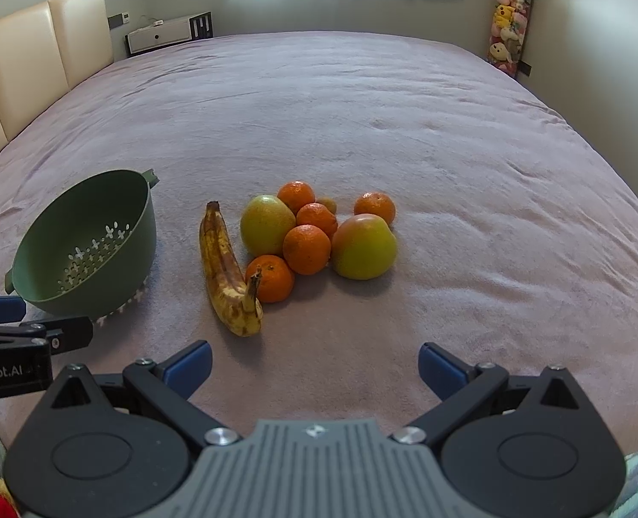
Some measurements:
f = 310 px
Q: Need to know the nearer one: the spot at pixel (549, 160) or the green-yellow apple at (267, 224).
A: the green-yellow apple at (267, 224)
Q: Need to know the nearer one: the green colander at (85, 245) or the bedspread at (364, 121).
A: the green colander
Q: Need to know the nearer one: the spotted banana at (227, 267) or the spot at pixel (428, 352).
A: the spot at pixel (428, 352)
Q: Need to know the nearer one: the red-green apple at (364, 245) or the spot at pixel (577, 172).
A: the red-green apple at (364, 245)
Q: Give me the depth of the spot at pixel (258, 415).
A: 9.2 in
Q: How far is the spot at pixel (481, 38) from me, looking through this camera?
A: 69.5 in
